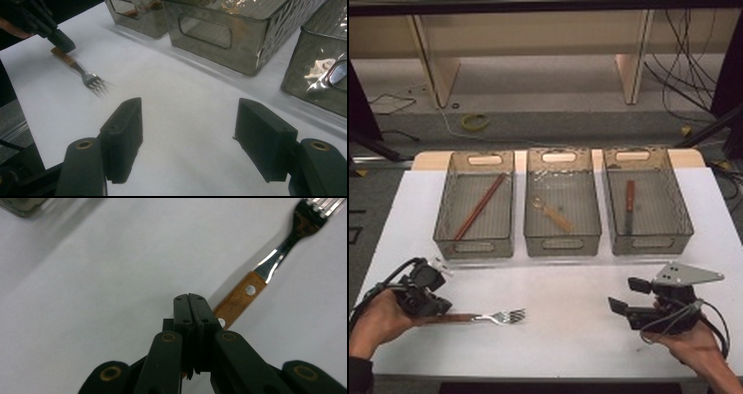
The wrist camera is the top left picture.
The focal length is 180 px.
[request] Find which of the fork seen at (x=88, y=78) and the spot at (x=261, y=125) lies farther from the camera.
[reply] The fork seen at (x=88, y=78) is further away.
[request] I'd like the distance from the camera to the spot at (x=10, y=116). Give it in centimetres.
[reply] The camera is 118.2cm from the spot at (x=10, y=116).
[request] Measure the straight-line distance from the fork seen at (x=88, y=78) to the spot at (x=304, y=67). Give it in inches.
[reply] Close to 11.3in.
